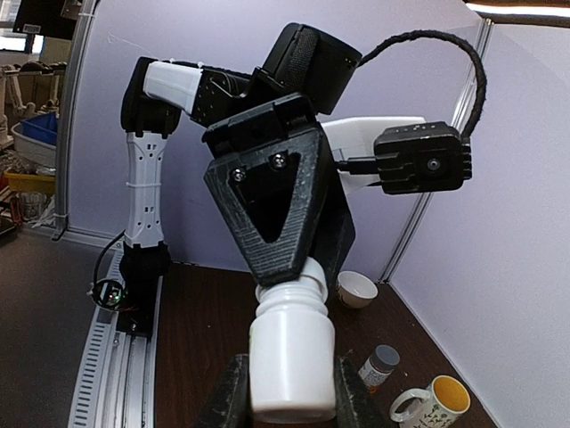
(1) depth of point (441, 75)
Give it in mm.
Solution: 742
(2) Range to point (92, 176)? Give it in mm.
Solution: 611
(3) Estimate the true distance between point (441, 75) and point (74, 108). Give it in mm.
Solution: 960
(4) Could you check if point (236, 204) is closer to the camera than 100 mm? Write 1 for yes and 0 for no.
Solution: 0
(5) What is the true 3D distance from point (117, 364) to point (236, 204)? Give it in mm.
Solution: 453
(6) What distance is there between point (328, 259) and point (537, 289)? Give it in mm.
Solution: 683
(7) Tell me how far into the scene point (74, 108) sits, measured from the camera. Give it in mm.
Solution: 531
